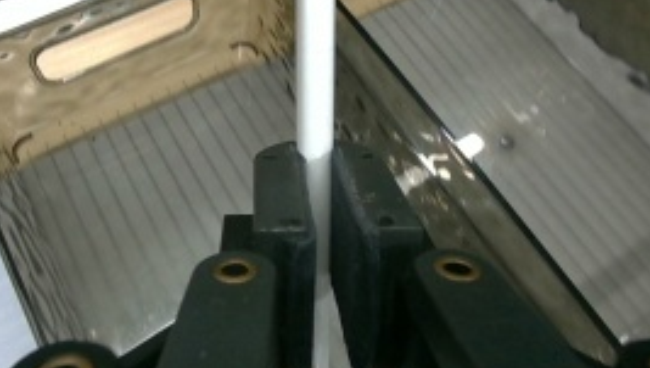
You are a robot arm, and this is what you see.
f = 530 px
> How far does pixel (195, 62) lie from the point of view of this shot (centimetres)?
28.8 cm, roughly.
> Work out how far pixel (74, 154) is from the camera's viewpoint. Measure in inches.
It's 10.4 in away.
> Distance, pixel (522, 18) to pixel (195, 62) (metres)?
Around 0.211 m, point to point.
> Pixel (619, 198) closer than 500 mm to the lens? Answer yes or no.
Yes.
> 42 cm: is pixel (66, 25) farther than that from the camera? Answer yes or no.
No.
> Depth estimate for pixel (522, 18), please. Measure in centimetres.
It's about 34.6 cm away.
